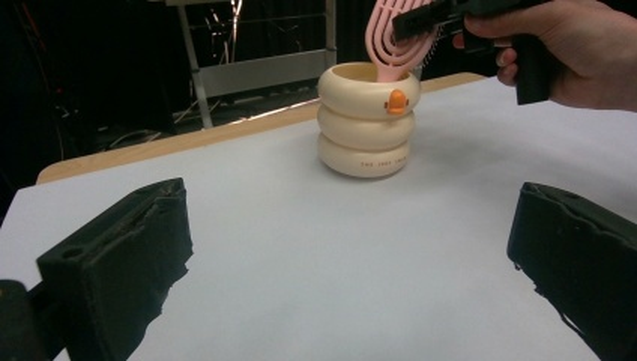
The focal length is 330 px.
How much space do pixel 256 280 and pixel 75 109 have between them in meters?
1.755

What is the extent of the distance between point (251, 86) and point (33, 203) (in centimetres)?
157.4

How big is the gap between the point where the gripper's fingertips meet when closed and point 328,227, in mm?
170

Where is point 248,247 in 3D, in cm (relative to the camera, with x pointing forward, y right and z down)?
(26.4, -5.7, 5.4)

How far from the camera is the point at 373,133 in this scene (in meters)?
0.305

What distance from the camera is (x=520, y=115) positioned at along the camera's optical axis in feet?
1.531

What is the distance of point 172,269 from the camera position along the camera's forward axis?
80 millimetres

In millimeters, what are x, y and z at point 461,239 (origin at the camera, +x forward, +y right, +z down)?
(264, 116, 48)

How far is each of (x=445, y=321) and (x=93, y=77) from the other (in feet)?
6.690

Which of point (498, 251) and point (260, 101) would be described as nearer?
point (498, 251)

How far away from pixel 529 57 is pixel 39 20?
2.138 meters

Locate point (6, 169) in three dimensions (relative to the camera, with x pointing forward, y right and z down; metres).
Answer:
(1.116, -1.073, -0.041)

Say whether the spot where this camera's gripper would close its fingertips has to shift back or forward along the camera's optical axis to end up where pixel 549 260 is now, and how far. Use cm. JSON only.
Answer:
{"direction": "back", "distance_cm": 3.8}

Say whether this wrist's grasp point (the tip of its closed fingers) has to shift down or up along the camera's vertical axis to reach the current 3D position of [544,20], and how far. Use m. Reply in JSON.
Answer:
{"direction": "up", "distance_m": 0.130}

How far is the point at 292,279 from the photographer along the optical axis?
0.776ft

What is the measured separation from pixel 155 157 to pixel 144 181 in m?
0.054

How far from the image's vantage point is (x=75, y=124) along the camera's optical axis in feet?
4.779

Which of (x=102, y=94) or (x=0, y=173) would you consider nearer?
(x=0, y=173)

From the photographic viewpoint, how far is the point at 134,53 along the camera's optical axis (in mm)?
1528

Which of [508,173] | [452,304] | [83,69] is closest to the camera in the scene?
[452,304]

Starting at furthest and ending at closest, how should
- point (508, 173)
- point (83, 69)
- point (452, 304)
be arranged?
1. point (83, 69)
2. point (508, 173)
3. point (452, 304)

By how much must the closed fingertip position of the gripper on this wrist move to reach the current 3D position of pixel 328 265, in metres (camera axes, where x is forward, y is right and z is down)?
(0.133, -0.002, 0.056)

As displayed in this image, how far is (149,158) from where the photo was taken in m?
0.390

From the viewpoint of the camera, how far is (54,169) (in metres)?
0.417

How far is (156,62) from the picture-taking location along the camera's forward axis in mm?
1525

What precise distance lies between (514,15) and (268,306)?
0.288m

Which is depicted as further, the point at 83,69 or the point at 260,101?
the point at 260,101
